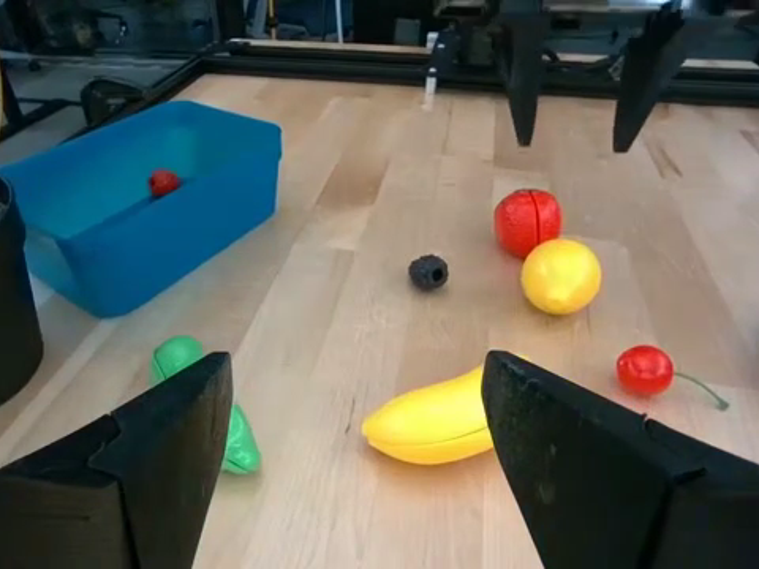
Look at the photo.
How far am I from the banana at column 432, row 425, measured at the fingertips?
5.0 inches.
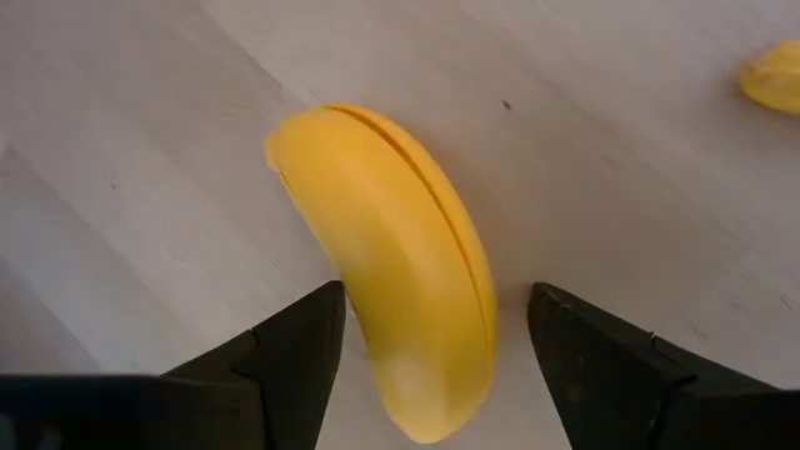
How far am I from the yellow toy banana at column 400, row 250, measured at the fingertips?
1.3 inches.
